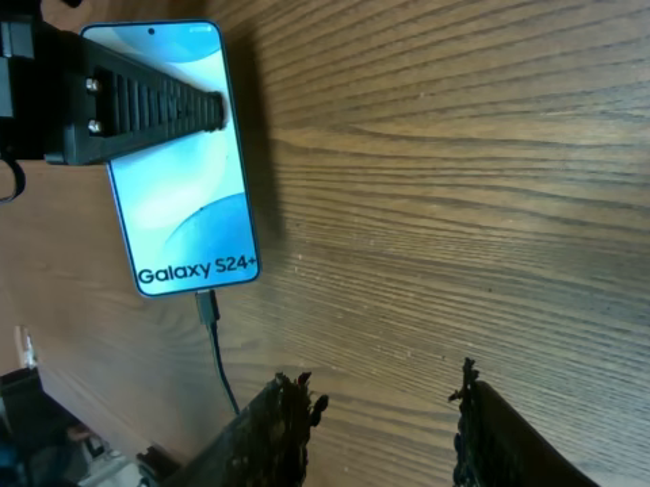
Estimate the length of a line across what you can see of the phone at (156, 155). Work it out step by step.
Physical size ~ 7.3 cm
Opposite edges: (108, 164), (238, 141)
Apparent size = sqrt((238 - 108)**2 + (164 - 141)**2) = 132 px
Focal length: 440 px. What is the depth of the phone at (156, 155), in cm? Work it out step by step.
Distance from the camera = focal length * physical size / apparent size = 440 * 7.3 / 132 = 24.3 cm
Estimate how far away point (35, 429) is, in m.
2.35
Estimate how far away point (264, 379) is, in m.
0.36
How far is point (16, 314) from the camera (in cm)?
75.0
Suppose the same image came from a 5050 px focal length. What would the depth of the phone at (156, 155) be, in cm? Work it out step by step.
Distance from the camera = focal length * physical size / apparent size = 5050 * 7.3 / 132 = 279.3 cm
